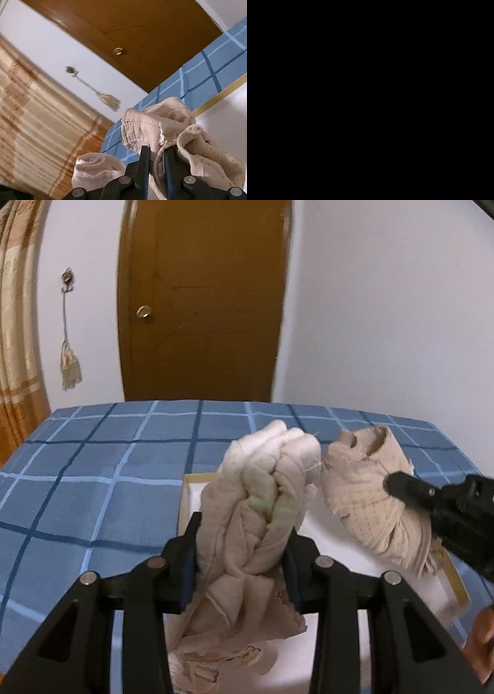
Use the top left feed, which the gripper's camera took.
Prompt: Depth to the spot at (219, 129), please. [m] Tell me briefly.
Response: I'd say 0.21 m.

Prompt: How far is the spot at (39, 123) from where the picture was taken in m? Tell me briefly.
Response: I'd estimate 1.39 m.

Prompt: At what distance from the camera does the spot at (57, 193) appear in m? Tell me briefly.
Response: About 1.85 m.

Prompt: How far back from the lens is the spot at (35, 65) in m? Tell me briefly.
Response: About 1.27 m.

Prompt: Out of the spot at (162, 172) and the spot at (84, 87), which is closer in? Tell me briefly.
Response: It's the spot at (162, 172).

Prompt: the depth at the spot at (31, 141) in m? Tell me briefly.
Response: I'd estimate 1.47 m.

